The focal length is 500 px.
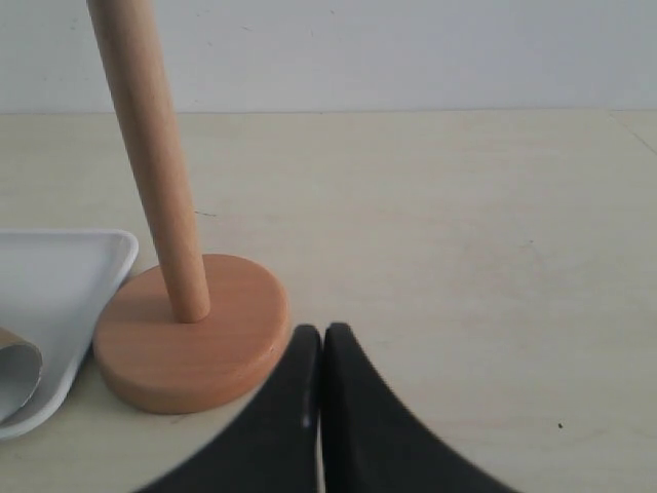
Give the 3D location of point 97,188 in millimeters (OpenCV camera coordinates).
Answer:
(-231, -37, 511)

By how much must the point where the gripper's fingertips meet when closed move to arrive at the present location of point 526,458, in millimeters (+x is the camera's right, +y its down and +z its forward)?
(106, 91, 150)

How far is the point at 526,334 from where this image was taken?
341mm

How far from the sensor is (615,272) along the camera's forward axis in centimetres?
39.2

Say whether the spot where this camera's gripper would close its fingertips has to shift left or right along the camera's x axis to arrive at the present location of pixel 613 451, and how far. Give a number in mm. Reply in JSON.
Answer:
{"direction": "right", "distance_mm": 153}

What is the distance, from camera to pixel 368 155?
56.0cm

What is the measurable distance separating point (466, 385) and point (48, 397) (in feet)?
0.818

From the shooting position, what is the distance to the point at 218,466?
0.063m

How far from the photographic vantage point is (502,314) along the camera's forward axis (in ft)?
1.168

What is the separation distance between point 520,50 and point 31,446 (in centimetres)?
61.5

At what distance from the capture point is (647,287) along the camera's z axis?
0.378 m

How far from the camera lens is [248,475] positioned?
0.061 meters

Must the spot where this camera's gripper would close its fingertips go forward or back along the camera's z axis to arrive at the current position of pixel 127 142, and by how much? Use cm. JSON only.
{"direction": "forward", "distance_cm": 11.9}

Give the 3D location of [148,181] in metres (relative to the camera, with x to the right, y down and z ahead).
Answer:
(-0.088, -0.022, 0.250)

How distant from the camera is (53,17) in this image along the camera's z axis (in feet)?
1.963

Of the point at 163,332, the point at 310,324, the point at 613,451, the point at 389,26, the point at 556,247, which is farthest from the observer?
the point at 389,26

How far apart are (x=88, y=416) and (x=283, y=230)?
0.208 metres

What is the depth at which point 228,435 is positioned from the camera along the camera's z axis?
72 mm

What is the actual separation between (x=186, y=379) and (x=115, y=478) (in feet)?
0.191

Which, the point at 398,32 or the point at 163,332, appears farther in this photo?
the point at 398,32

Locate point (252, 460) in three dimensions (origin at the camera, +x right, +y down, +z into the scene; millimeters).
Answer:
(-10, 30, 65)

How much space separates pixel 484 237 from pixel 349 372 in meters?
0.363

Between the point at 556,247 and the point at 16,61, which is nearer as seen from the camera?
the point at 556,247

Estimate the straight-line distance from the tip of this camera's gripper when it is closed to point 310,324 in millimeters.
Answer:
230

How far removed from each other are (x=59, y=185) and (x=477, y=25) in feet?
1.624

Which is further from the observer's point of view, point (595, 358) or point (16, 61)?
point (16, 61)

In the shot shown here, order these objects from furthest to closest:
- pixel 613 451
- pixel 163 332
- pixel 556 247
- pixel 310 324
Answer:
pixel 556 247
pixel 310 324
pixel 163 332
pixel 613 451
